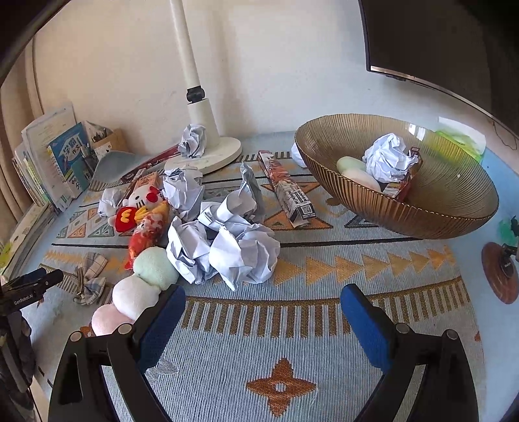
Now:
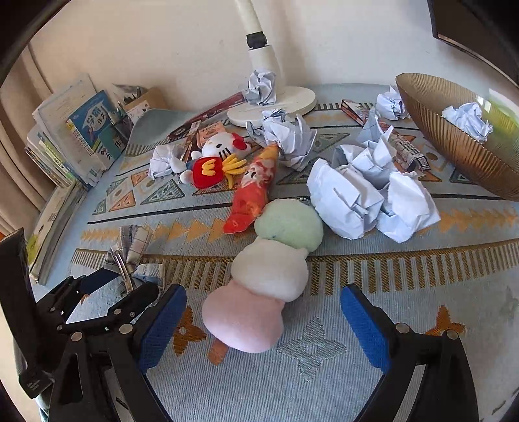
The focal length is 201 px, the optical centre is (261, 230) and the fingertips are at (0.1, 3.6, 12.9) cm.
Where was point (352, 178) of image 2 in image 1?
[188, 233]
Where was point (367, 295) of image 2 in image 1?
[201, 331]
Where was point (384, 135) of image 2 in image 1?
[240, 192]
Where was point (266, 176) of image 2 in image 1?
[152, 228]
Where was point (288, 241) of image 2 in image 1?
[145, 279]
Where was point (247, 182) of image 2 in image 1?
[135, 232]
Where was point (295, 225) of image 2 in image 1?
[151, 268]
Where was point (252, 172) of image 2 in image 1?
[142, 224]
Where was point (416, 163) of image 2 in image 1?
[297, 211]
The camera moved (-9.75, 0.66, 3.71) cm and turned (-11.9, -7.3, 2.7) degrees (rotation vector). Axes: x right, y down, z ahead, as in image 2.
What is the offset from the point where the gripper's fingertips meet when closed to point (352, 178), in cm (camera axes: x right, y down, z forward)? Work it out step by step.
Same point in image 1: (188, 233)
Lens distortion: too large to triangulate
Depth by eye ≈ 11.7 cm
Right of the camera ≈ 5.8 cm
Down from the camera ≈ -3.3 cm
Offset = (right, down, depth) - fingertips = (5.8, -3.3, 11.7) - (0.1, 3.6, 12.9) = (5.7, -6.9, -1.2) cm
Between the fingers? no
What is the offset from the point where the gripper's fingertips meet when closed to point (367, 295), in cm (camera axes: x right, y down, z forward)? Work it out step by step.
Same point in image 1: (201, 331)
Lens distortion: too large to triangulate
Depth by eye ≈ 11.9 cm
Right of the camera ≈ 7.3 cm
Down from the camera ≈ 4.5 cm
Offset = (right, down, depth) - fingertips = (7.3, 4.5, 11.9) - (0.1, 3.6, 12.9) = (7.2, 0.9, -1.0) cm
Between the fingers? no
